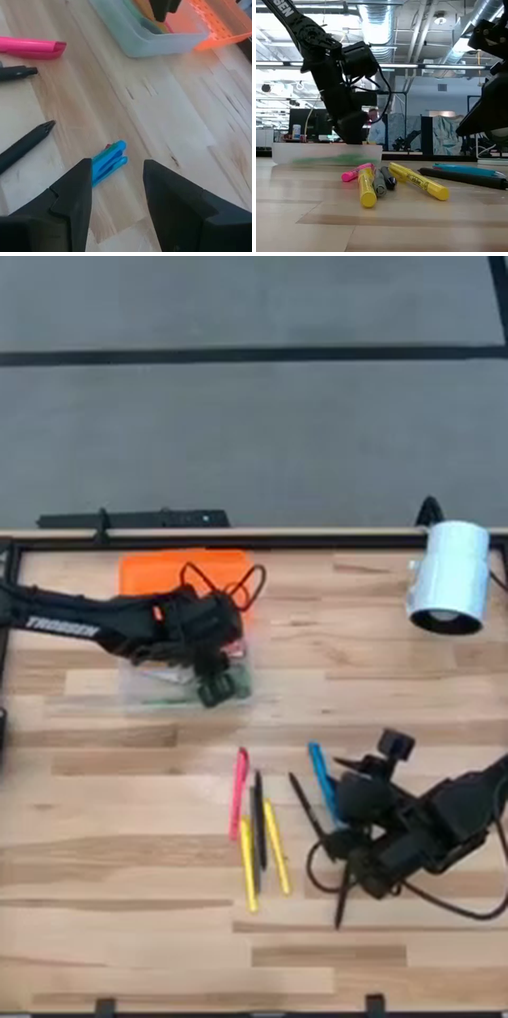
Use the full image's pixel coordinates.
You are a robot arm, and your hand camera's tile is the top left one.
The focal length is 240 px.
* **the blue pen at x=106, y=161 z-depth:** 7 inches
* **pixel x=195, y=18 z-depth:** 14 inches
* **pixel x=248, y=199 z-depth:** 10 inches
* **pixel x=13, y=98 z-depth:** 7 inches
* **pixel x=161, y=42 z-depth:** 11 inches
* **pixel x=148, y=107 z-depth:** 10 inches
